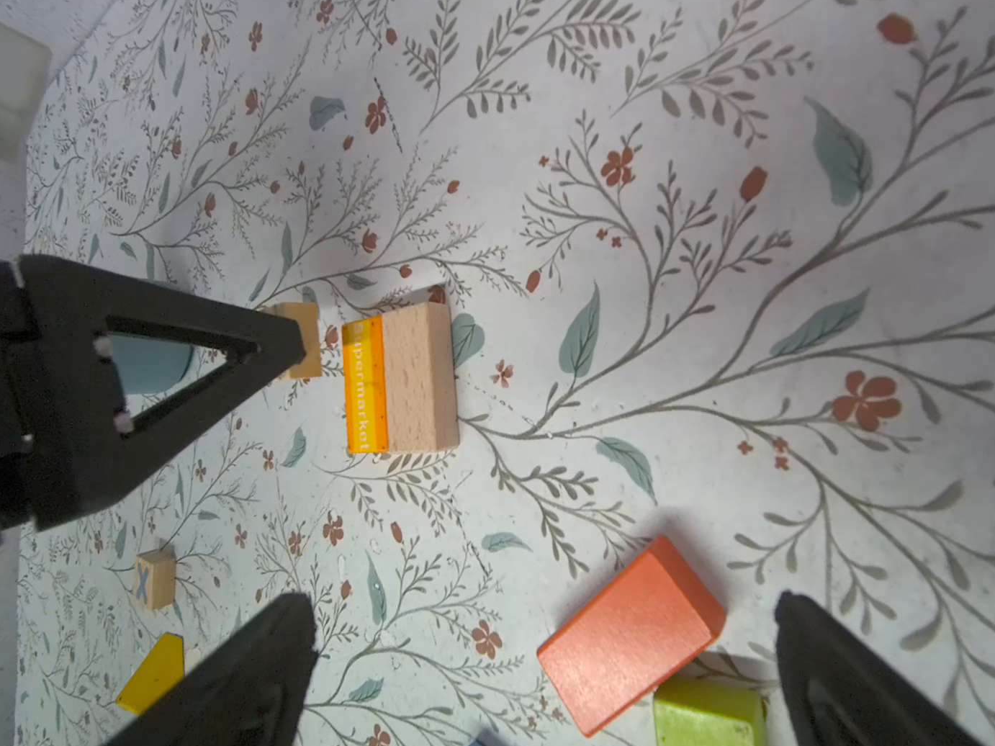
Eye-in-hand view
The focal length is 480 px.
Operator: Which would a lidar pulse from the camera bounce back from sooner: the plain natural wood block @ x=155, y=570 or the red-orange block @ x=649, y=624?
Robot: The red-orange block
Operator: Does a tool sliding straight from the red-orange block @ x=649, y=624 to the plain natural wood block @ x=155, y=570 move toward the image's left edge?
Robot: Yes
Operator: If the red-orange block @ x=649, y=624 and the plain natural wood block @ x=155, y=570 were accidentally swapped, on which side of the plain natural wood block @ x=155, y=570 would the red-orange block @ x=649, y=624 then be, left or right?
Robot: Left
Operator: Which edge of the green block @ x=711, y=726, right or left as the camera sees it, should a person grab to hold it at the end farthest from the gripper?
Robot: Right
